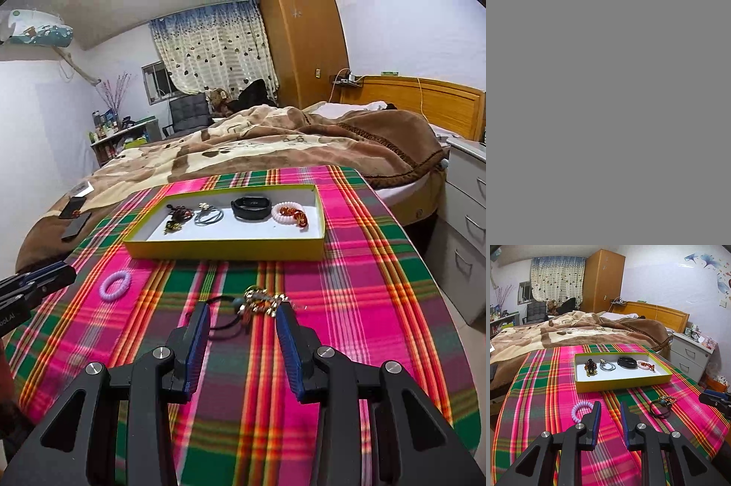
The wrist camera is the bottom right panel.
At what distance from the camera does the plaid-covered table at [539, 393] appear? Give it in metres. 0.227 metres
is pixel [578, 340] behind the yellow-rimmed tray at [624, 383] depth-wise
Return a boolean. True
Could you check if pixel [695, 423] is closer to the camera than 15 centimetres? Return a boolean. False
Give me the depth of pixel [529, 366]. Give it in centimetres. 31.7 centimetres
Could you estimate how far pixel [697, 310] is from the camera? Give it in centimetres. 95.5 centimetres
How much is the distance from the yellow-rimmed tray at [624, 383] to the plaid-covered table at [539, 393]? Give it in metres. 0.209 metres
